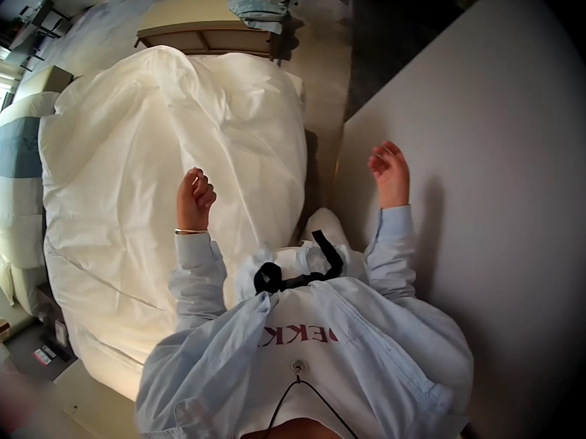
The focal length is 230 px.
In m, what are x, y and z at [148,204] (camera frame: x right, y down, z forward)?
(-0.488, -0.048, 0.648)

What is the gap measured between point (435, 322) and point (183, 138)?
77.4 cm

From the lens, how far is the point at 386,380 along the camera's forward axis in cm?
16.1

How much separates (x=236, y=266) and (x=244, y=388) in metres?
0.573

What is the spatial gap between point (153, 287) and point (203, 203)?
60.7cm

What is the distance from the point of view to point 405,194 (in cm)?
37.2

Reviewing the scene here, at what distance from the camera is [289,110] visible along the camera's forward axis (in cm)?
58.9

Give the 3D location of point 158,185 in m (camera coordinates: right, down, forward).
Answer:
(-0.443, -0.112, 0.642)

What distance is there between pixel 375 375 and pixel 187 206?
358 mm

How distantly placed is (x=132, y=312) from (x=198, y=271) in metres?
0.747

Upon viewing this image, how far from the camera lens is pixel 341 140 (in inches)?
52.41

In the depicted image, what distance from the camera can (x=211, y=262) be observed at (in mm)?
373

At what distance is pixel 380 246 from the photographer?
0.391 metres

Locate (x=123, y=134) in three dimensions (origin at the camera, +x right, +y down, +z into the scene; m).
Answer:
(-0.616, -0.315, 0.604)

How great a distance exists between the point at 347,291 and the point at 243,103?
0.526 m

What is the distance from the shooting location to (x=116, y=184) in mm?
632

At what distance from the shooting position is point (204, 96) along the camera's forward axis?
0.543m

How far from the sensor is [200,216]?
0.370m
